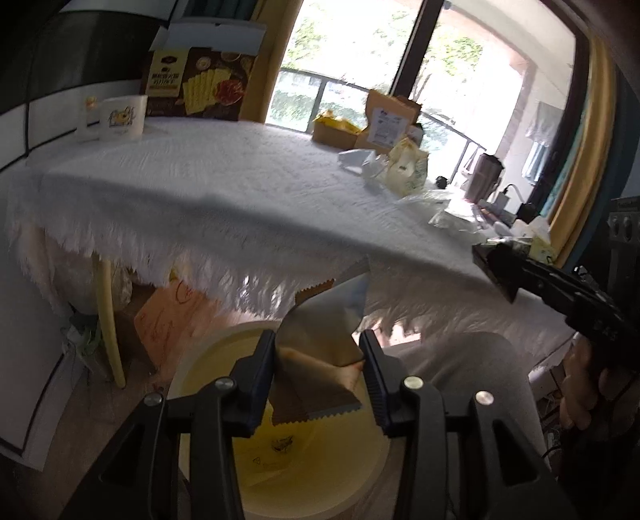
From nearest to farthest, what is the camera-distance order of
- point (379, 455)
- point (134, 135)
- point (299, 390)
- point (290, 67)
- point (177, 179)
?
point (299, 390) < point (379, 455) < point (177, 179) < point (134, 135) < point (290, 67)

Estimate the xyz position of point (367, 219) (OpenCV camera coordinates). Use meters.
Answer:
(0.055, -0.058, 0.259)

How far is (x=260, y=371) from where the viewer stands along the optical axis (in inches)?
3.49

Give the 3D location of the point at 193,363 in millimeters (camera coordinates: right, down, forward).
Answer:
(-124, 91, 215)

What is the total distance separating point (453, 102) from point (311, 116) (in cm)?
146.4

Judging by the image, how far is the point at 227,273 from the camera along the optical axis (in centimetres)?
23.3

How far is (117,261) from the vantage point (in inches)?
9.12

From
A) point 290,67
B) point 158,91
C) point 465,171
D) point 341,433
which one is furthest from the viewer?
point 465,171

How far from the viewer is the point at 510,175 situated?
5.218ft

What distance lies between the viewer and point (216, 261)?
22.6cm

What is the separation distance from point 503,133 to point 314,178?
8.043 feet

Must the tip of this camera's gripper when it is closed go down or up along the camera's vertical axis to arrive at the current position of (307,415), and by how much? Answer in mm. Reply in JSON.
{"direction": "down", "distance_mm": 26}

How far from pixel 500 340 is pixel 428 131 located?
2424 millimetres

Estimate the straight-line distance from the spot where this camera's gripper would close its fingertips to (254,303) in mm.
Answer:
143

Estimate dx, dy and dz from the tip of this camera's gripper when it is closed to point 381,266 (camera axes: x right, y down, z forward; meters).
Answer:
(0.061, -0.041, 0.095)

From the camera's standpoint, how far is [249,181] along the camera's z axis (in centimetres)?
25.7

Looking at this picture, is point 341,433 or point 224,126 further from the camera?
point 224,126

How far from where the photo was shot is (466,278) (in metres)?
0.23

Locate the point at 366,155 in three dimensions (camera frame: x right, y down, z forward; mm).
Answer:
(94, -220, 418)

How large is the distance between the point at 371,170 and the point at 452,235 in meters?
0.16

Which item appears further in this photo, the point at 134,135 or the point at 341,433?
the point at 134,135

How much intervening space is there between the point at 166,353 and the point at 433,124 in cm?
271.0

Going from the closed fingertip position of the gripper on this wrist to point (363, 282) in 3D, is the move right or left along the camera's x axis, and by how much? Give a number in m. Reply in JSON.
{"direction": "right", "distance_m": 0.022}

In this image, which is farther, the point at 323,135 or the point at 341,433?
the point at 323,135

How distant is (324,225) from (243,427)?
0.18 metres

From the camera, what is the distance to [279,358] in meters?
0.10

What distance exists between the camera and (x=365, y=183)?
0.38 metres
